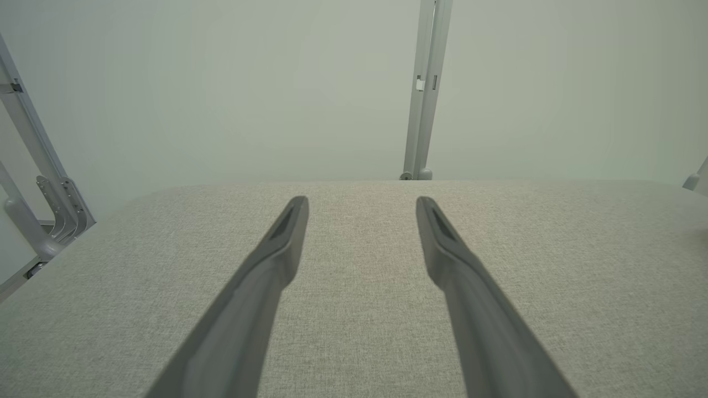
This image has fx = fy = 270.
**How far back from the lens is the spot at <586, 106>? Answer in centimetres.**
73.0 cm

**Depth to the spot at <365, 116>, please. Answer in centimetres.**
71.2 cm

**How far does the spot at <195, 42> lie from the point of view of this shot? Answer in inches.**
24.0 in

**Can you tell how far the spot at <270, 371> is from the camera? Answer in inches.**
7.8 in

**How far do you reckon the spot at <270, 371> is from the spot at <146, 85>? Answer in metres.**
0.749 m

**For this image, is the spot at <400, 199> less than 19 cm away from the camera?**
nope

